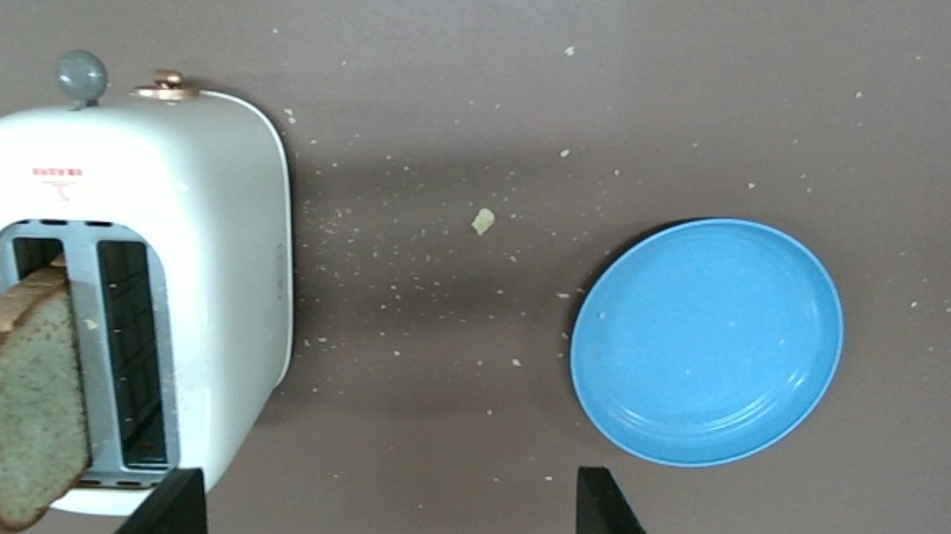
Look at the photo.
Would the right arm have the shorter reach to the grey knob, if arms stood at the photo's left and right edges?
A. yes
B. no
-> B
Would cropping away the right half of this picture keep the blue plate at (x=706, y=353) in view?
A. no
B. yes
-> A
